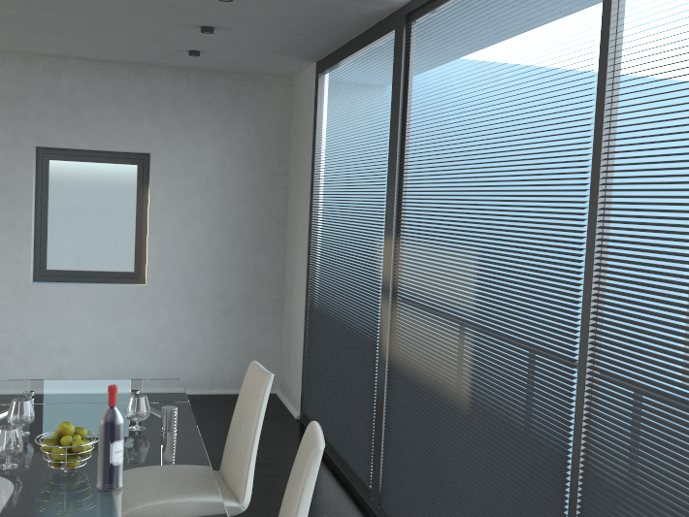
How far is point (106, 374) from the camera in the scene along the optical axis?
7070 millimetres

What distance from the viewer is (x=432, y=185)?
13.3 ft

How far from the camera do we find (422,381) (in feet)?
13.1

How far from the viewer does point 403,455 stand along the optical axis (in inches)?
166

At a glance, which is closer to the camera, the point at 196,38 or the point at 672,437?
the point at 672,437

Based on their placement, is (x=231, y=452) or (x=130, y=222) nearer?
(x=231, y=452)

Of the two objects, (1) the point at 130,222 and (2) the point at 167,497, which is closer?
(2) the point at 167,497

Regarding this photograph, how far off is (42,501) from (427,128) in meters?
2.38

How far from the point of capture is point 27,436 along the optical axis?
3.22m

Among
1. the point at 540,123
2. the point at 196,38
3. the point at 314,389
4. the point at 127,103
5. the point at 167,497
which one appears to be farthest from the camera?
the point at 127,103

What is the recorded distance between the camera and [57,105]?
682cm

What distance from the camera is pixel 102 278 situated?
284 inches

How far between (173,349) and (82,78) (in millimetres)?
2315

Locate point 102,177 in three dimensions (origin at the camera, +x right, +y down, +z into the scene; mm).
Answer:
(-2010, -676, 7157)

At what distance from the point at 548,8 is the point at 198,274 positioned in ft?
15.6

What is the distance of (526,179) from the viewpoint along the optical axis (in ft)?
10.0

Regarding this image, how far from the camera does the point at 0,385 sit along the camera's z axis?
13.2ft

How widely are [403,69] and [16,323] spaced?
4.06m

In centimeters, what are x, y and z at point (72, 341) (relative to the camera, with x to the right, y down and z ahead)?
(-221, 68, 698)

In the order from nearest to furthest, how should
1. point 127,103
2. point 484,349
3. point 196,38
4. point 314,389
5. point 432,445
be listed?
1. point 484,349
2. point 432,445
3. point 196,38
4. point 314,389
5. point 127,103

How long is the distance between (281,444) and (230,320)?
1.70 m

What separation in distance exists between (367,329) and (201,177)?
2.79 meters

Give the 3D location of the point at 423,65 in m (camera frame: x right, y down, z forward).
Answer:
(0.39, -0.95, 4.22)
